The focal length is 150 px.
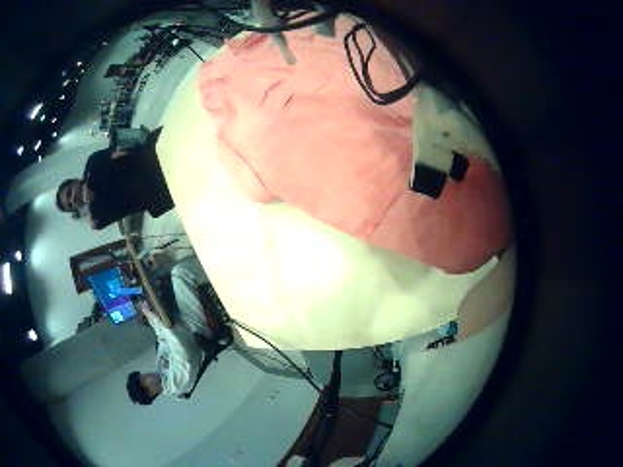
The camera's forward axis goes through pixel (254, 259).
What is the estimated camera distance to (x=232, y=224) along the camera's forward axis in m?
0.284

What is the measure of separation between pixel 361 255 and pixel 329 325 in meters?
0.137

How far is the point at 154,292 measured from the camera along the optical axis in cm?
86.8

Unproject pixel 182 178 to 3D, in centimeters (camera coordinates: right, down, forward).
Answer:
(-19.6, -22.0, 33.8)

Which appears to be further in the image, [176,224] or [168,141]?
[176,224]

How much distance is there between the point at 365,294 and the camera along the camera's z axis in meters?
0.178

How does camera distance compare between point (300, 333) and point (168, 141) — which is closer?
point (300, 333)

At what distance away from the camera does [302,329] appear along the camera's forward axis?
26.4 centimetres

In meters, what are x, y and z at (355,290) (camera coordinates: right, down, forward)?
(0.148, 0.047, 0.186)

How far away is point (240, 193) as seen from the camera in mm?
249

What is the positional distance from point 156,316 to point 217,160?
3.489 feet

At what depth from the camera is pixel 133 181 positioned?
0.681 m

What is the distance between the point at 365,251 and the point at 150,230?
11.869ft

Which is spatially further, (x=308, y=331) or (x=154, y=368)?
(x=154, y=368)

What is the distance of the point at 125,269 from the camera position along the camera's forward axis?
114.0 cm

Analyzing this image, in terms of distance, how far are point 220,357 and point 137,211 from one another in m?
2.154

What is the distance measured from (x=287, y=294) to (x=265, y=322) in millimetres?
105

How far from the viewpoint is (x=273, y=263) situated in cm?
25.6

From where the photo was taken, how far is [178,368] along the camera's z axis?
2.367 ft

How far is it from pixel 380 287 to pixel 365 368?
47.0cm

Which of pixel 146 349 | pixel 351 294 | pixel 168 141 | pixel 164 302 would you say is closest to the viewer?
pixel 351 294

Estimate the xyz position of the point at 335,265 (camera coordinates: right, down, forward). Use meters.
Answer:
(0.117, 0.010, 0.193)

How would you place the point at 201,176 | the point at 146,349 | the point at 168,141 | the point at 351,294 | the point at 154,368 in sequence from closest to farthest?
the point at 351,294 < the point at 201,176 < the point at 168,141 < the point at 154,368 < the point at 146,349
